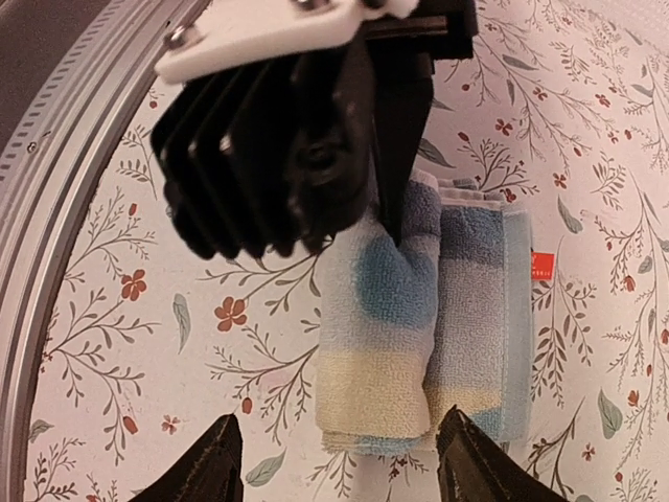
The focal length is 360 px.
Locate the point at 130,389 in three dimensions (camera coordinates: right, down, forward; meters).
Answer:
(-0.112, 0.077, 0.162)

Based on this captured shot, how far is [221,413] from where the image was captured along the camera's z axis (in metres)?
0.161

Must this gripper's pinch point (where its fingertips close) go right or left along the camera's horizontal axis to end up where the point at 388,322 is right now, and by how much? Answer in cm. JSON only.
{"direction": "right", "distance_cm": 1.8}

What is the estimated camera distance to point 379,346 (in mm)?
127

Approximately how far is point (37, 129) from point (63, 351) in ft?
0.646

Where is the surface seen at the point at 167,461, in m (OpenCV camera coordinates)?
(-0.089, 0.112, 0.151)

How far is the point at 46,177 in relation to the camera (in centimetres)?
20.6

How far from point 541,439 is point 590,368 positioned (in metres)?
0.052

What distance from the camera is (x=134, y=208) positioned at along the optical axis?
198 mm

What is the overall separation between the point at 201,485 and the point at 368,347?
7.9 cm

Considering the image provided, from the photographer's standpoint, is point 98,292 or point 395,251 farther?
point 98,292

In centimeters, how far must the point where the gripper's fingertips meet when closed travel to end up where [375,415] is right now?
2.7

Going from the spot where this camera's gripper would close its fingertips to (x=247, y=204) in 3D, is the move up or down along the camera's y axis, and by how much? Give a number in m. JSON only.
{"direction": "up", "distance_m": 0.058}

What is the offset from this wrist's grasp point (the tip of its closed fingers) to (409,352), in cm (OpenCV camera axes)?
(2.6, -1.4, 3.3)

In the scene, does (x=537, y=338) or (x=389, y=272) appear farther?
(x=537, y=338)

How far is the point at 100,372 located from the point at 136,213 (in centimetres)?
9.8

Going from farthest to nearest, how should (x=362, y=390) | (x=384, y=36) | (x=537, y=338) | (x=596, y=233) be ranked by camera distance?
1. (x=596, y=233)
2. (x=537, y=338)
3. (x=362, y=390)
4. (x=384, y=36)

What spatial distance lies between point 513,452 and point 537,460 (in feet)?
0.059

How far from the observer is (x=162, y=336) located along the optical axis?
0.173m

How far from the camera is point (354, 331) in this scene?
13.1 cm

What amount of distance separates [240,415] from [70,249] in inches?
6.01

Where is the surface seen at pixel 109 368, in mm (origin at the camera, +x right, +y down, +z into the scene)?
(-128, 67, 166)

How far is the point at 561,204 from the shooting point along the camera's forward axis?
0.669 ft

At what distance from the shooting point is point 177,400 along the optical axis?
0.162 m

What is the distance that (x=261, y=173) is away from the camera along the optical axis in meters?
0.045

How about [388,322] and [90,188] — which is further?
[90,188]

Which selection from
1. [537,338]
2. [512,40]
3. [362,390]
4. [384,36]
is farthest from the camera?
[512,40]
